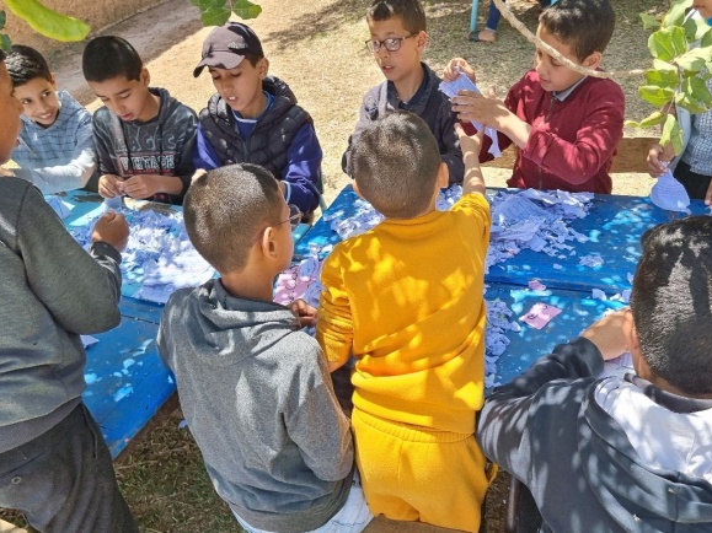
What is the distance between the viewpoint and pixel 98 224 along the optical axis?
7.94 feet

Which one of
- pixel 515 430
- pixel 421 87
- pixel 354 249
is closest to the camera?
pixel 515 430

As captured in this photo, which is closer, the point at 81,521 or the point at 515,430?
the point at 515,430

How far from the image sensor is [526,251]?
2618 mm

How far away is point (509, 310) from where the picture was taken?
7.56 feet

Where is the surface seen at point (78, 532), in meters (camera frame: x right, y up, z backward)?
(-0.96, -0.92, -2.18)

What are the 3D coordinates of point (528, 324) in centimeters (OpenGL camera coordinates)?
(64, -22, -223)

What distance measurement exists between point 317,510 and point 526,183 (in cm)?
212

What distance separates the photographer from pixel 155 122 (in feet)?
12.2

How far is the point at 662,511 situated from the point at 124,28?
10.9 meters

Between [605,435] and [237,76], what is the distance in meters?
2.70

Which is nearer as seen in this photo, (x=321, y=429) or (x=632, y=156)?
(x=321, y=429)

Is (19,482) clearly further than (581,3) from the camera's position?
No

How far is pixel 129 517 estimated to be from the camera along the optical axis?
7.70 ft

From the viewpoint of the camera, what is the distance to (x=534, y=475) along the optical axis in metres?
1.47

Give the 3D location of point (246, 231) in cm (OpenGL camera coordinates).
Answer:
(-33, 11, -188)

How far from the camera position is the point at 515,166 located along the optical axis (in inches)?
134

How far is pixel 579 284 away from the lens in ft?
7.79

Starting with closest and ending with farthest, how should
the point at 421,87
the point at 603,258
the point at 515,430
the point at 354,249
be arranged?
the point at 515,430 → the point at 354,249 → the point at 603,258 → the point at 421,87

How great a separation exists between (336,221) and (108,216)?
3.35 ft

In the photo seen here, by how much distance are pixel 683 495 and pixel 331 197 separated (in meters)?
4.41

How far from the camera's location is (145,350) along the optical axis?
2452 mm

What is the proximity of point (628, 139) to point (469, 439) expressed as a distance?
225 centimetres
